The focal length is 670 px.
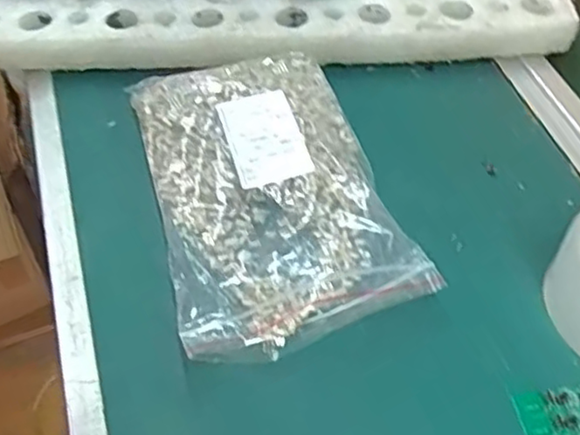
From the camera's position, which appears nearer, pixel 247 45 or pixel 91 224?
pixel 91 224

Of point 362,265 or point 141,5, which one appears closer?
point 362,265

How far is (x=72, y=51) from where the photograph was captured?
538mm

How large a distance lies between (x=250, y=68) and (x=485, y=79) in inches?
8.06

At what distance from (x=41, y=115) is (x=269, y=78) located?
0.573 ft

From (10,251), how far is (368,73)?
0.581 metres

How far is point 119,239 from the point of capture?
461 millimetres

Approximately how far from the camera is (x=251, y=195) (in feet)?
1.475

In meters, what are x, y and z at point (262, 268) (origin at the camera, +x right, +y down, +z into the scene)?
(-0.018, 0.033, 0.436)

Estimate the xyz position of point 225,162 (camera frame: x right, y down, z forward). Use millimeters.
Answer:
(-45, -38, 462)

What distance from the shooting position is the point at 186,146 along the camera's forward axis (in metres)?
0.479

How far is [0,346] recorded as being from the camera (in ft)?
3.988

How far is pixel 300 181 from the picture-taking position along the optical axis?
448 mm

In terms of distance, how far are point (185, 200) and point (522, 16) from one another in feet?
1.081

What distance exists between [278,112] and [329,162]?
0.052 m

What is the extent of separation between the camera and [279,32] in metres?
0.560

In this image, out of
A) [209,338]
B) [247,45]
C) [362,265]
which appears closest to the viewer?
[209,338]

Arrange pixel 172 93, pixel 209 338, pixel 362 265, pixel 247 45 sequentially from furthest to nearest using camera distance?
pixel 247 45
pixel 172 93
pixel 362 265
pixel 209 338

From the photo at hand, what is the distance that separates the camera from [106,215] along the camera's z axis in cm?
47.8

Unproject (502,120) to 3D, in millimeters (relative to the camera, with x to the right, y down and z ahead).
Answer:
(177, -82, 564)

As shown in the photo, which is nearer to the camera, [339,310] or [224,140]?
[339,310]

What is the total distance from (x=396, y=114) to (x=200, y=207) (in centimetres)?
21.2

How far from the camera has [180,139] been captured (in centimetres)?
48.0
